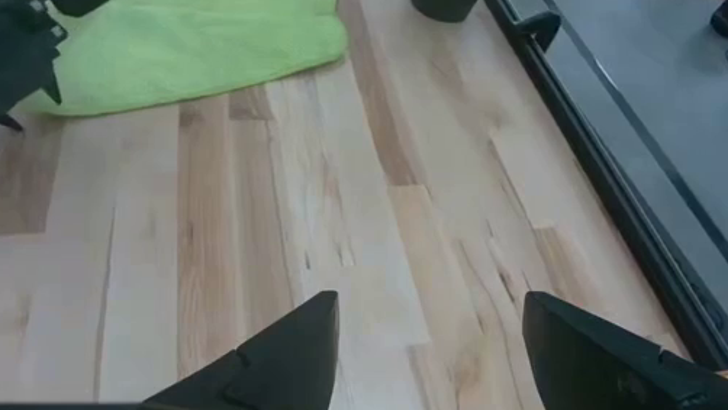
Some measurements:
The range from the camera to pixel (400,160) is forty-five centimetres.
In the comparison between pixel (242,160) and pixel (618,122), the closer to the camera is pixel (242,160).
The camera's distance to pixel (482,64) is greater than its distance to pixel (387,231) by eighteen centimetres.
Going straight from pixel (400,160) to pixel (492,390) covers twenty-two centimetres.
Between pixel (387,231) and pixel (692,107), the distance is two hundred forty-eight centimetres.
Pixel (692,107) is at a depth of two hundred twenty-two centimetres.
